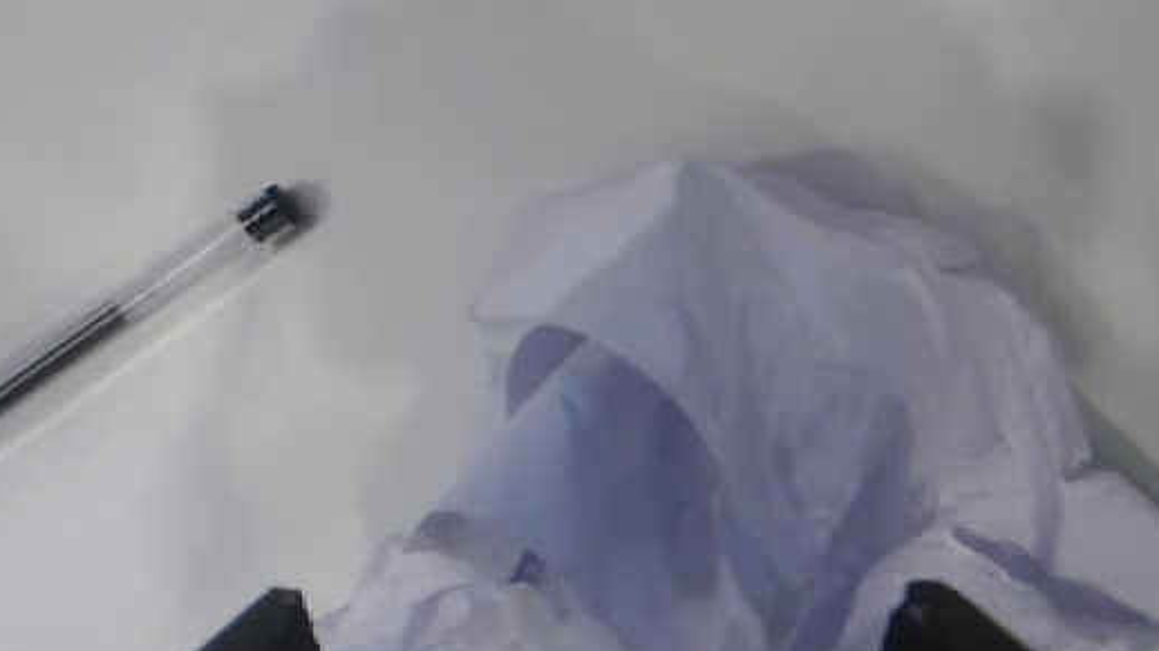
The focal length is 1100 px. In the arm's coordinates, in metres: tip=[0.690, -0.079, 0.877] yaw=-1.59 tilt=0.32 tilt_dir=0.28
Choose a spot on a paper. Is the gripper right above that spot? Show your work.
Paper: pixel (757, 567)
Going straight down, the gripper lands at: (593, 615)
Offset right in the picture: about 0.019 m
Offset up in the picture: about 0.002 m
Picture right, in the arm's axes = (cos(yaw), sin(yaw)) = (cos(-1.59), sin(-1.59)) = (-0.019, -1.000)
Picture up, in the arm's axes = (-sin(yaw), cos(yaw)) = (1.000, -0.019)
Move = offset right * picture right + offset up * picture up = 0.019 * (-0.019, -1.000) + 0.002 * (1.000, -0.019) = (0.002, -0.019) m
Goal = tip + move = (0.690, -0.079) + (0.002, -0.019) = (0.692, -0.098) m
Distance to move = sqrt(0.002^2 + (-0.019)^2) = 0.019 m
Lined up (within 0.02 m)? 0.019 < 0.02, so yes
